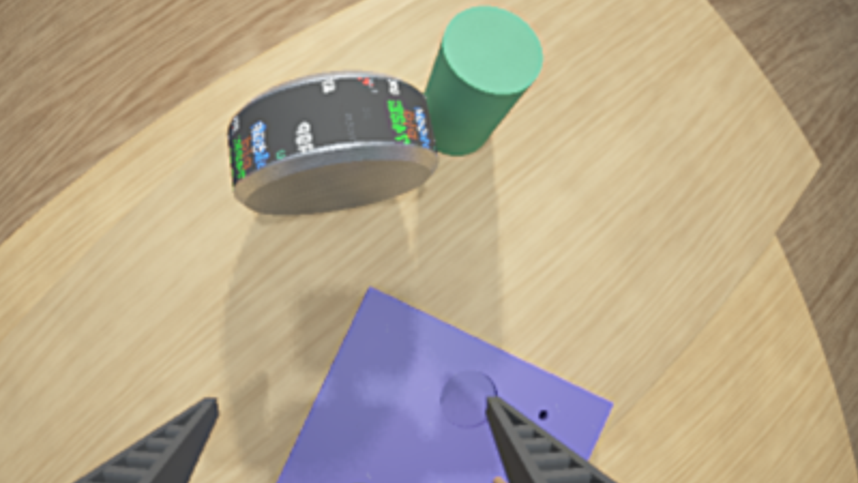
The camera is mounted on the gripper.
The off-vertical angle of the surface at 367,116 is 72 degrees.
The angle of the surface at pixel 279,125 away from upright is 66 degrees.
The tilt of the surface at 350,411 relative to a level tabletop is 0 degrees.
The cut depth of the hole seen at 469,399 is 5 mm.
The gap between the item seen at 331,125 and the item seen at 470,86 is 5 mm.
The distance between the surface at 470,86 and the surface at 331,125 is 55 mm.
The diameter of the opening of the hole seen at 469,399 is 28 mm.
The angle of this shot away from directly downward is 12 degrees.
